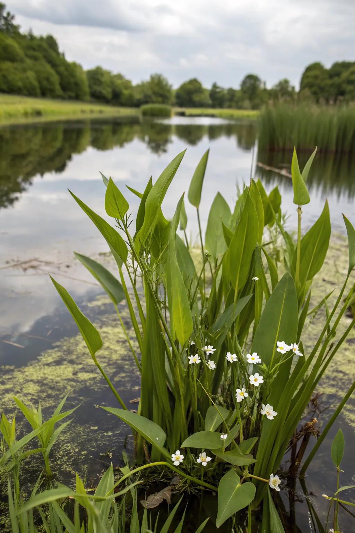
[INFO] the green stem at 162,464 physical width: 0.6 centimetres
[INFO] the green stem at 162,464 distance from the green leaf at 178,288: 27.4 centimetres
[INFO] length estimate for the green leaf at 178,288: 22.1 centimetres
